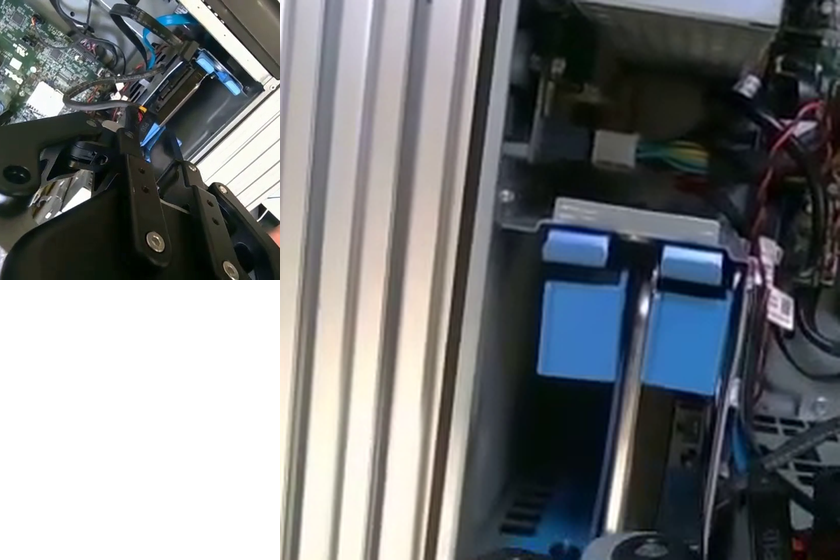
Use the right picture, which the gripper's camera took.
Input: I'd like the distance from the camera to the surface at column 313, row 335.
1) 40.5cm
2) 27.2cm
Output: 1
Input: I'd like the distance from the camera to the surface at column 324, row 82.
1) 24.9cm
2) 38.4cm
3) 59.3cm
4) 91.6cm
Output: 2
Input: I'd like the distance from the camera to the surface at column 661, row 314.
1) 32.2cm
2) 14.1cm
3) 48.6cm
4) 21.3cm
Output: 4
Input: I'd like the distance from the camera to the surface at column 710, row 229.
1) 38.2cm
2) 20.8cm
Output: 2
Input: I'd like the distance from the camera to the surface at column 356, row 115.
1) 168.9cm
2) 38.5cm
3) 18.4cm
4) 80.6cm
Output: 2
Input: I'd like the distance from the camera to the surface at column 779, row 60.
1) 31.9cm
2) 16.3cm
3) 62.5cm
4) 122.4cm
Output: 1
